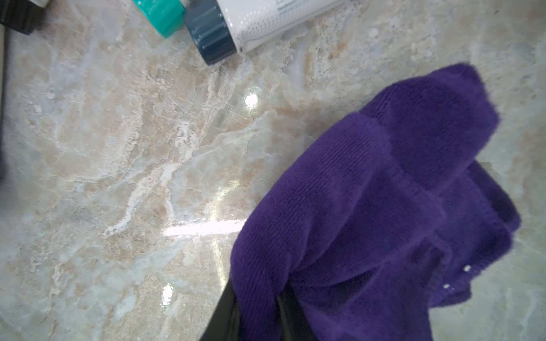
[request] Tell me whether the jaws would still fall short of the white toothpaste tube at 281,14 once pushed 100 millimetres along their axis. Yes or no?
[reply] no
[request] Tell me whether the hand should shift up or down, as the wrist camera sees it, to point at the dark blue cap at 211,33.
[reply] up
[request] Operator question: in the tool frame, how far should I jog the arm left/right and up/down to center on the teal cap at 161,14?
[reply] left by 55 millimetres, up by 112 millimetres
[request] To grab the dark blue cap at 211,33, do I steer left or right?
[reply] left
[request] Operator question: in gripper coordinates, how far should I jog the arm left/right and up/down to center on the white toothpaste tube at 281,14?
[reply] right by 8 millimetres, up by 112 millimetres
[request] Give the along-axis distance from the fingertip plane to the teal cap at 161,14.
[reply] 61 millimetres
